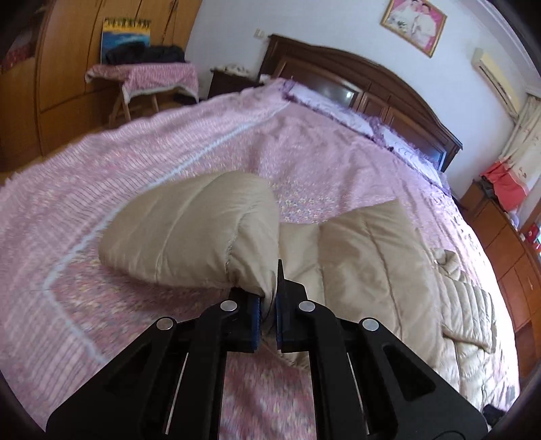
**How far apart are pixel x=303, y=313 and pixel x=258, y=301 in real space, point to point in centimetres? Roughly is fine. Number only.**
2

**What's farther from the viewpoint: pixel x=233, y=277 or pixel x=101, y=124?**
pixel x=101, y=124

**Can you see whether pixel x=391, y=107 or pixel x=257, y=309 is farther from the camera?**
pixel x=391, y=107

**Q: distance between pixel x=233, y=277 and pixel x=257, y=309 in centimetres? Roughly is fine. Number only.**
2

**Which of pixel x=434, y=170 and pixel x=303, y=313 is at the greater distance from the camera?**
pixel x=434, y=170

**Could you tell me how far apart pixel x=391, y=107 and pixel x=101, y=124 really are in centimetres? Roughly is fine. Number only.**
227

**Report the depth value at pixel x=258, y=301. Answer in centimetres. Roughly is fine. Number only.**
8

